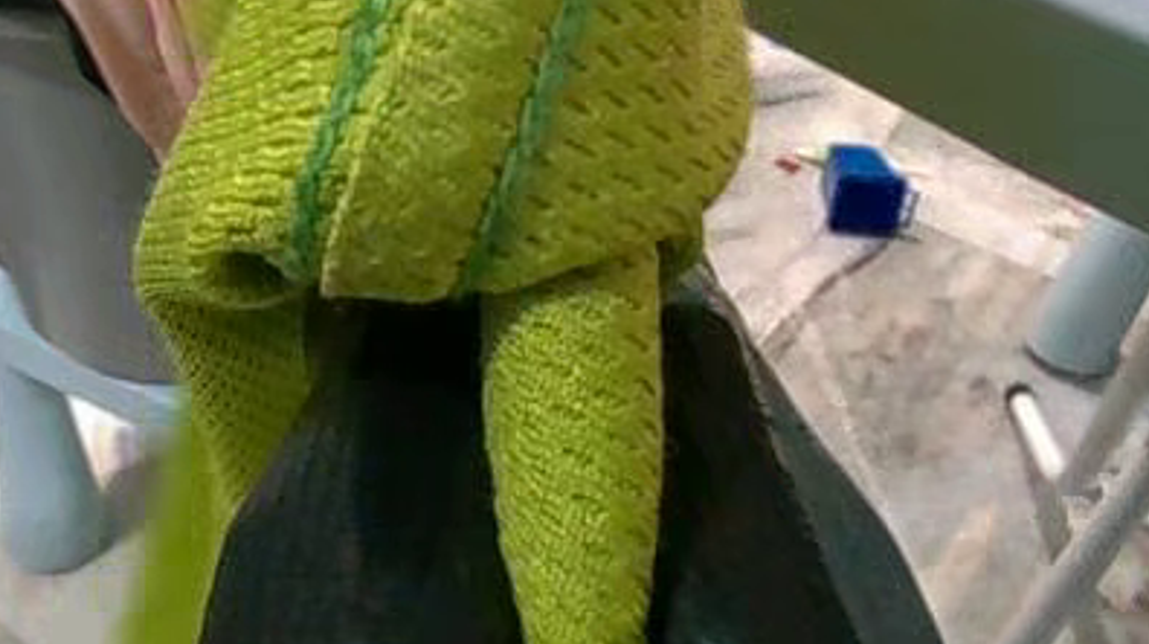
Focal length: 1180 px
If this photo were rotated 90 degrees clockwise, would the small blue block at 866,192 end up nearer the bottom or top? bottom
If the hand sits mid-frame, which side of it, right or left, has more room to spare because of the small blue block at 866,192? left
